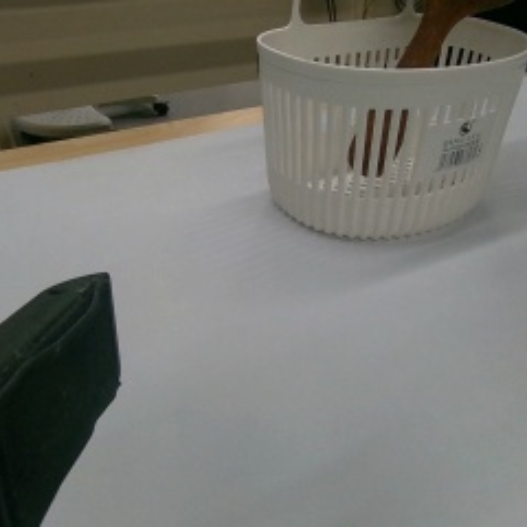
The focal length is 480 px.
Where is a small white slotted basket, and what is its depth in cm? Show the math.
Position in the image: (369, 181)
Edge pixels: (265, 118), (506, 123)
Span in the image = √((506 - 265)² + (123 - 118)²) = 241 px
True span ≈ 13.7 cm
Distance from the camera = focal length × true span / span in the image = 480 × 13.7 / 241 = 27.3 cm
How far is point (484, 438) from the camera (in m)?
0.182
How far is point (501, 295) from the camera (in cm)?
24.8
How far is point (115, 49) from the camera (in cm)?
129.8
